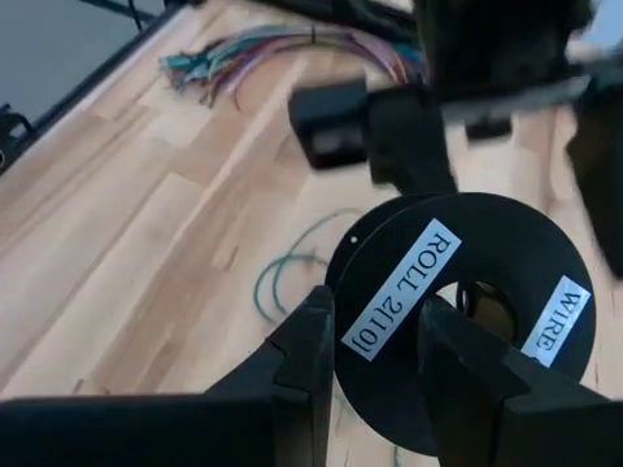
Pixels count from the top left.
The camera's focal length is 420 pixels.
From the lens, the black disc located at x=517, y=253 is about 4.2 in away.
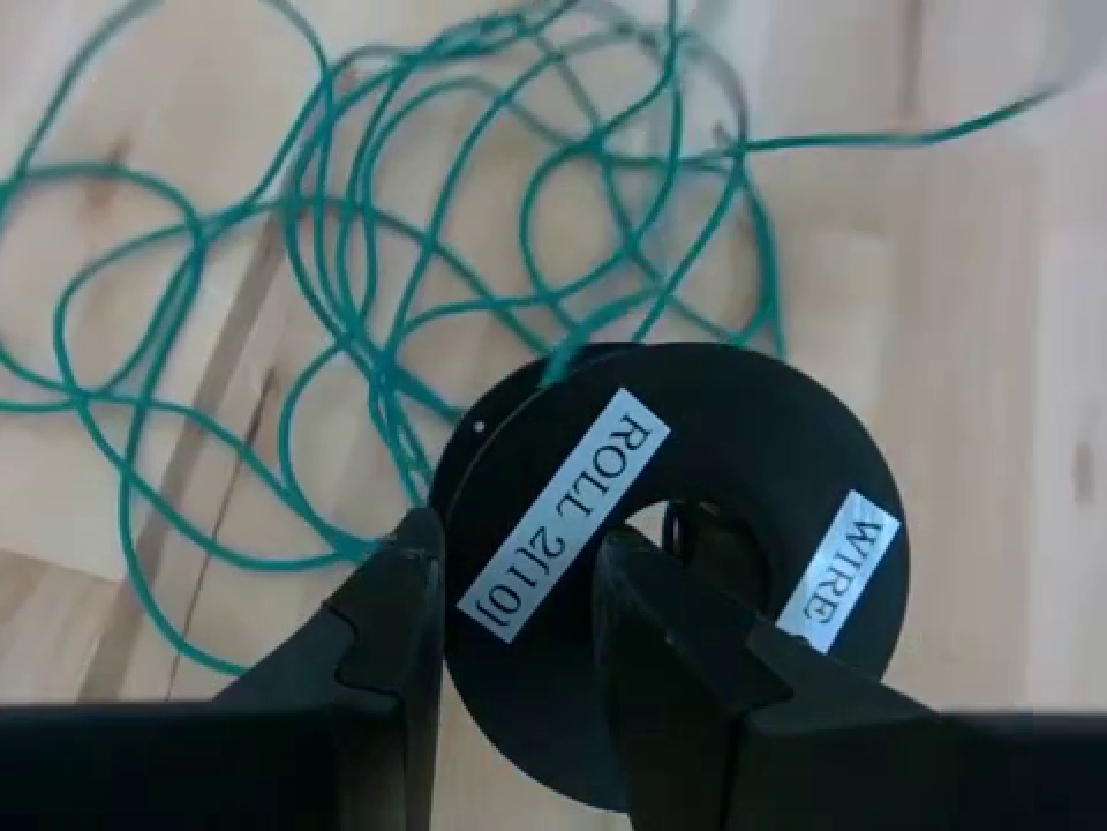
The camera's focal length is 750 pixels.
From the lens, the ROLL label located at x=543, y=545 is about 4.0 in away.
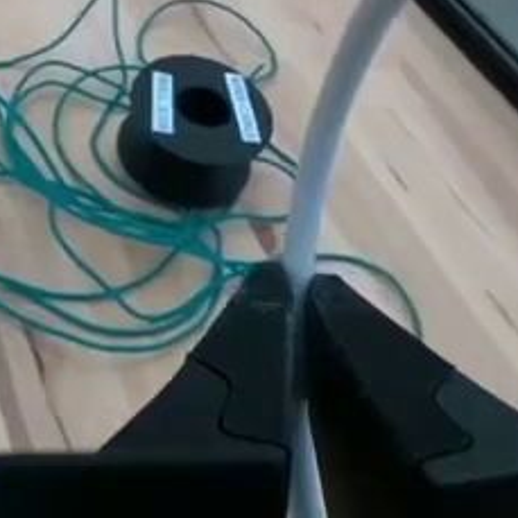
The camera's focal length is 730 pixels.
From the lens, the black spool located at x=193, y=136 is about 12.8 in away.
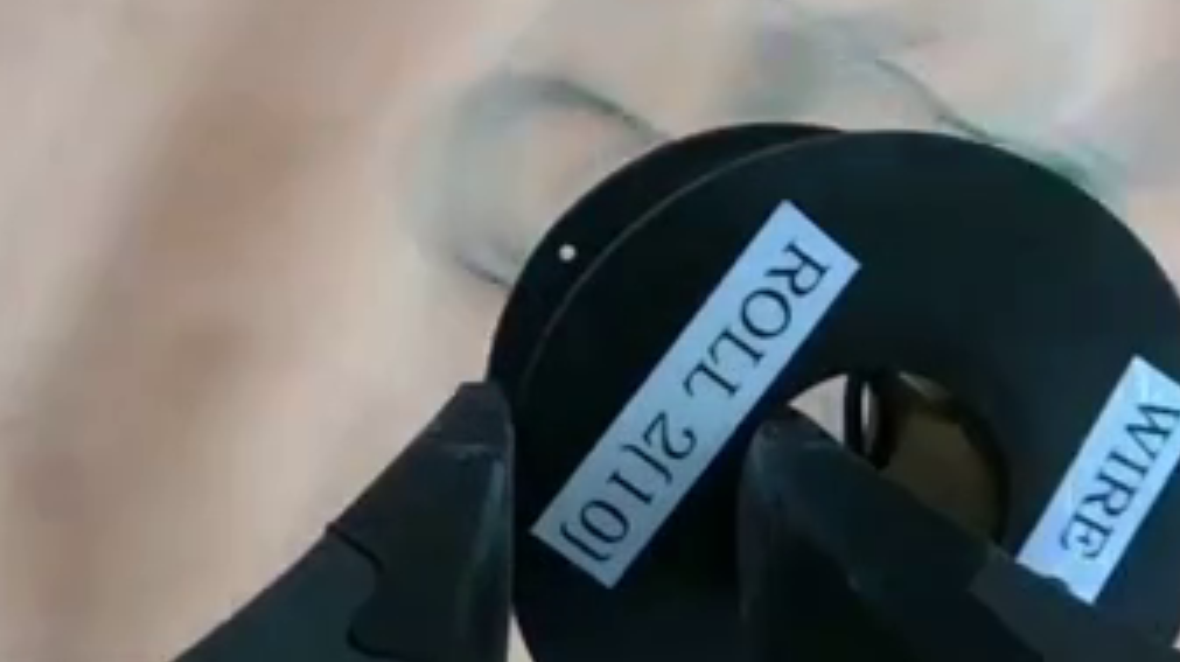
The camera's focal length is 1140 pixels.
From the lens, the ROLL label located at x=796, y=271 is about 4.2 in away.
